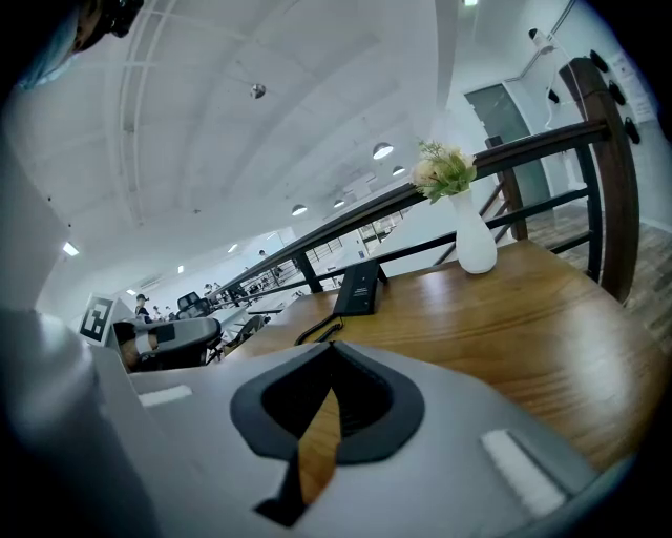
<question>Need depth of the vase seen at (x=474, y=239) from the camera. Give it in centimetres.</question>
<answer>34.0 centimetres</answer>
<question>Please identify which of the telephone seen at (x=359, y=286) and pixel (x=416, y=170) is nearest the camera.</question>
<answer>pixel (x=416, y=170)</answer>
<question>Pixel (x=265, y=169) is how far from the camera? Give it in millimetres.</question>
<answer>4072 millimetres</answer>
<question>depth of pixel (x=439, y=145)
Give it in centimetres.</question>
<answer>25.8 centimetres</answer>
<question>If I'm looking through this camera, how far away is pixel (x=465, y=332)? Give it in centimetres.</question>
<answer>23.7 centimetres</answer>
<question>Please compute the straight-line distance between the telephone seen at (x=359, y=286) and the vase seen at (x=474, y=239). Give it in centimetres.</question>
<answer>35.7 centimetres</answer>
